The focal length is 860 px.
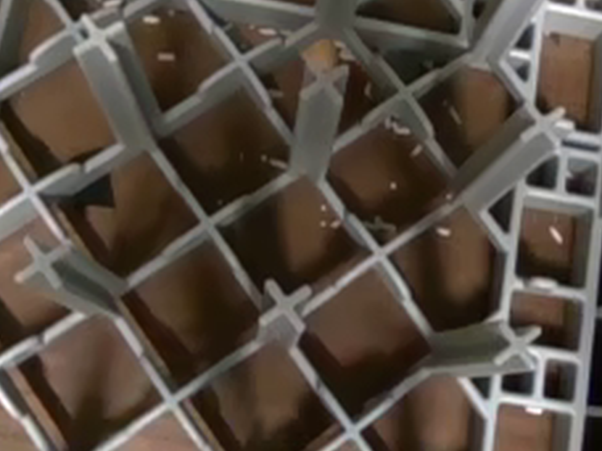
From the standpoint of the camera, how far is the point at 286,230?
283 mm

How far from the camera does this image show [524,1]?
24.8 centimetres

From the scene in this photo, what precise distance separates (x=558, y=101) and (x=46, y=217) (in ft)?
0.58

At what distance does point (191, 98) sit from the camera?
0.922ft

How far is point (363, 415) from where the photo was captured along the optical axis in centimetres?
26.7

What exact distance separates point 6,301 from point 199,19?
11.0cm

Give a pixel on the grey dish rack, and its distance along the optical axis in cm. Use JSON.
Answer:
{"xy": [307, 120], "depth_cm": 22.6}

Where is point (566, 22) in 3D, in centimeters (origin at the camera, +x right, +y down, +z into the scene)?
(9.5, -7.3, 29.8)

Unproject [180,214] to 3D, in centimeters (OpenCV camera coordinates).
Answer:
(-3.8, -0.4, 28.3)

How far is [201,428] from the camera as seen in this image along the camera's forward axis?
0.27 m

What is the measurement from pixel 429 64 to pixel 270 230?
0.08 m

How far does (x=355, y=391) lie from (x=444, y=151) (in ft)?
0.28

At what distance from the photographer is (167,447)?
0.27 meters

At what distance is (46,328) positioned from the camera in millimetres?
274

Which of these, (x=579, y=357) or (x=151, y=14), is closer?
(x=579, y=357)

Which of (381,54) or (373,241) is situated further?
(381,54)

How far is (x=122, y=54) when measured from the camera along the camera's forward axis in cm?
21.1
